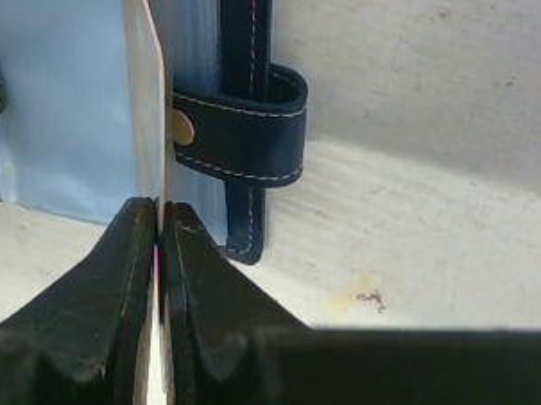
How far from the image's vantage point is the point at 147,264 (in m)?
0.11

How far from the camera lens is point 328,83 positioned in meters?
0.16

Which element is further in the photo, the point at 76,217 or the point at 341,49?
the point at 76,217

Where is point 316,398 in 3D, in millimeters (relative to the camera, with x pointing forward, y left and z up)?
(33, -2, -9)

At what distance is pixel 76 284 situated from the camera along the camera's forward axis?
9.4cm

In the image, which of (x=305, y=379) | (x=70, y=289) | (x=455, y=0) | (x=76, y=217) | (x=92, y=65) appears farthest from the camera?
(x=76, y=217)

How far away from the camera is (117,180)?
7.36 inches

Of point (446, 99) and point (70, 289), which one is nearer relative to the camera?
point (70, 289)

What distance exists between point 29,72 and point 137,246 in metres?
0.08

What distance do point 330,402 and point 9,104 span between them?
16.6cm

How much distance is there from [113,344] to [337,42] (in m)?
0.10

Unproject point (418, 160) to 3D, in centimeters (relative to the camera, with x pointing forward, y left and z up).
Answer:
(16.6, -3.3, 1.0)

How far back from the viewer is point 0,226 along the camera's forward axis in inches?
8.90

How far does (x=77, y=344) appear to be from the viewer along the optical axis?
7.4 centimetres

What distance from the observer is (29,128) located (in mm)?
182

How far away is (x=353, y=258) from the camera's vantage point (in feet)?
0.63

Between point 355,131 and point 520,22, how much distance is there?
0.04m

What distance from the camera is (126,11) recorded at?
15.0cm

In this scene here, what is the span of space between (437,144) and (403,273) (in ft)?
0.14

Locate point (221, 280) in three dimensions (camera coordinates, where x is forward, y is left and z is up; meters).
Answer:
(0.099, 0.007, -0.011)

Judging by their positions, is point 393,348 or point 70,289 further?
point 70,289

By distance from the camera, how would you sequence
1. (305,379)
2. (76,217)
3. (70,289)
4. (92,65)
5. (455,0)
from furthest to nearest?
(76,217) > (92,65) > (455,0) > (70,289) > (305,379)
